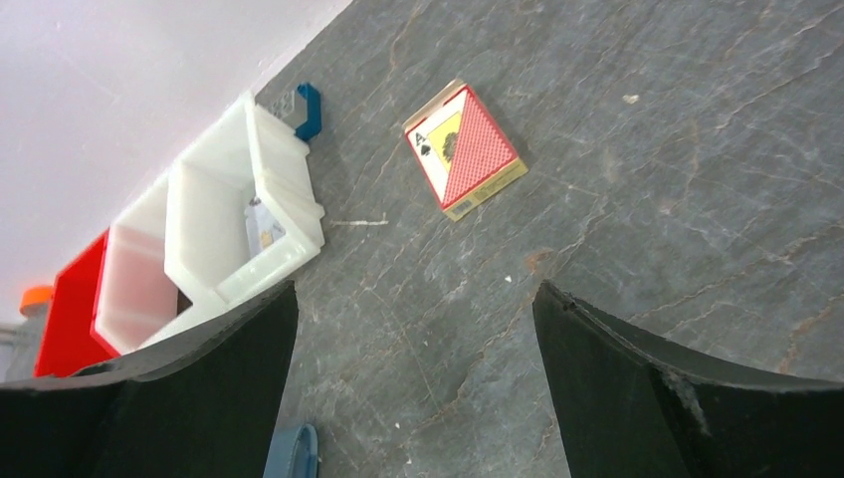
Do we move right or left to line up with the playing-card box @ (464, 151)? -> Right, that's it.
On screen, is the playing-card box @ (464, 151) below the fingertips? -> Nope.
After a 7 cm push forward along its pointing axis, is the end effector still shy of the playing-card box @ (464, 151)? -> Yep
